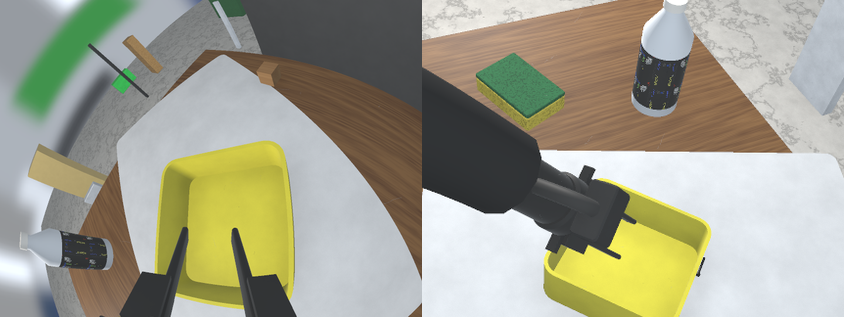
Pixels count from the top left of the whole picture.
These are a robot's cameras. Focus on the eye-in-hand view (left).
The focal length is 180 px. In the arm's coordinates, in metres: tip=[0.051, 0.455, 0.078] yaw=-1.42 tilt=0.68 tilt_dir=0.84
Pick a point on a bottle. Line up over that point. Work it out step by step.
Bottle: pixel (68, 249)
Spot straight below the gripper: (237, 235)
Gap right in the image ≈ -0.253 m
Gap up in the image ≈ -0.059 m
Image right, in the arm's axes = (cos(yaw), sin(yaw)) = (cos(-1.42), sin(-1.42)) = (0.150, -0.989)
Image up, in the arm's axes = (-sin(yaw), cos(yaw)) = (0.989, 0.150)
Move = gap right × image right + gap up × image up = -0.253 × (0.150, -0.989) + (-0.059) × (0.989, 0.150) = (-0.096, 0.241) m
Goal = tip + move = (0.051, 0.455) + (-0.096, 0.241) = (-0.045, 0.696) m
Length of the move = √((-0.096)² + 0.241²) = 0.259 m
Lined up before moving (within 0.02 m)? 0.259 ≥ 0.02, so no
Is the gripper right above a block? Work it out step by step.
Block: pixel (269, 73)
Spot straight below the gripper: (237, 235)
Gap right in the image ≈ 0.073 m
Gap up in the image ≈ 0.218 m
Image right, in the arm's axes = (cos(yaw), sin(yaw)) = (cos(-1.42), sin(-1.42)) = (0.150, -0.989)
Image up, in the arm's axes = (-sin(yaw), cos(yaw)) = (0.989, 0.150)
Move = gap right × image right + gap up × image up = 0.073 × (0.150, -0.989) + 0.218 × (0.989, 0.150) = (0.227, -0.039) m
Goal = tip + move = (0.051, 0.455) + (0.227, -0.039) = (0.278, 0.416) m
Length of the move = √(0.227² + (-0.039)²) = 0.230 m
Lined up (within 0.02 m)? 0.230 ≥ 0.02, so no
